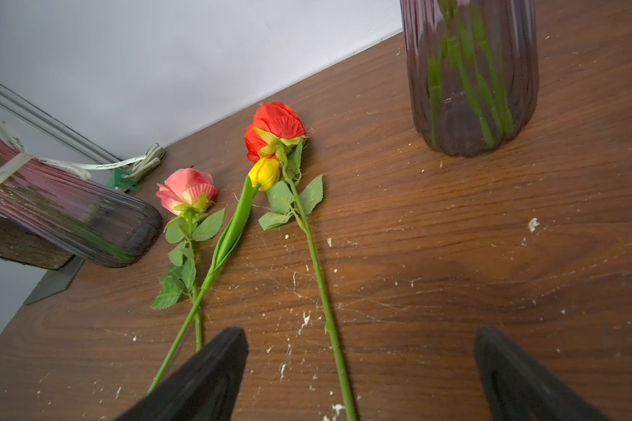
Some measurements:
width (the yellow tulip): 4.5 centimeters.
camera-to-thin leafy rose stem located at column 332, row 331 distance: 19.6 centimeters.
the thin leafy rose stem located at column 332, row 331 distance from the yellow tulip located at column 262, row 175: 20.0 centimeters.
